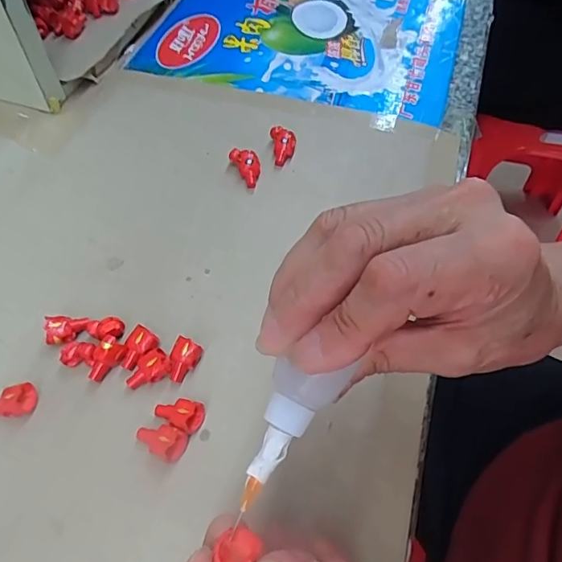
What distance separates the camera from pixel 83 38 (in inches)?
18.21

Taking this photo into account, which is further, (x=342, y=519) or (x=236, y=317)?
(x=236, y=317)

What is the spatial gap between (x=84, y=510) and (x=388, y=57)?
0.447 m

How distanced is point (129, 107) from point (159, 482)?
0.321m

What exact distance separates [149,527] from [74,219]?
219mm

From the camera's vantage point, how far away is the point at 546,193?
51.81 inches

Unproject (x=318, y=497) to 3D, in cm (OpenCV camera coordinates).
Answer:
(1.9, 11.0, 24.9)

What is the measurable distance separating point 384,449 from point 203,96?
1.079 feet

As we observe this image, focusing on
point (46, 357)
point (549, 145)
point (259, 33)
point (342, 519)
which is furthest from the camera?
point (549, 145)

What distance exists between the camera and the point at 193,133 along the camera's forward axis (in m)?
0.406

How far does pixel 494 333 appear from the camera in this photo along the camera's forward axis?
17.3 centimetres

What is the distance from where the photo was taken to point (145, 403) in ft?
0.903

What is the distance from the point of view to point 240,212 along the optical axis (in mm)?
357

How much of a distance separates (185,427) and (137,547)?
0.059 m

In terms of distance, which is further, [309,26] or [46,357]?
[309,26]

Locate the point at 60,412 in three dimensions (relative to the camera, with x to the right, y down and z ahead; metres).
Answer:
(-0.123, 0.074, 0.275)

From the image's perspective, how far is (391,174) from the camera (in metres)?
0.387

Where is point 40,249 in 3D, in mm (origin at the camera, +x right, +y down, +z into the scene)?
(-167, -22, 340)

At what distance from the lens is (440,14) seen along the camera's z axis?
510mm

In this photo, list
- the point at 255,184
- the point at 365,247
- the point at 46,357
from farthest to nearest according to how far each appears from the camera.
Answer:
the point at 255,184 > the point at 46,357 > the point at 365,247

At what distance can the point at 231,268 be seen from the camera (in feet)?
1.083

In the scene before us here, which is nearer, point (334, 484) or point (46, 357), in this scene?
point (334, 484)

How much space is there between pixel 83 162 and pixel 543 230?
1.307m
